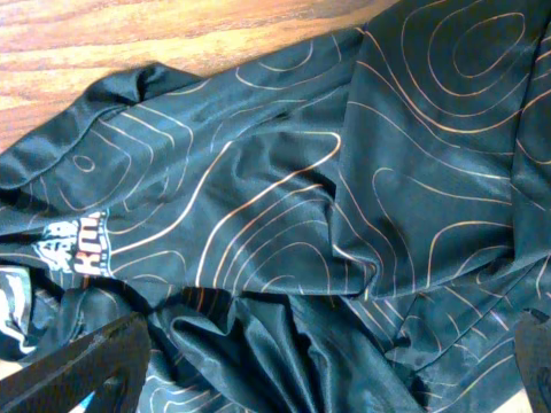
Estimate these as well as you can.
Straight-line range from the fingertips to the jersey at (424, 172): 16 cm.
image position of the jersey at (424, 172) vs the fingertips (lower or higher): Higher.
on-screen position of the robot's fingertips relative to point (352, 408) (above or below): Above.
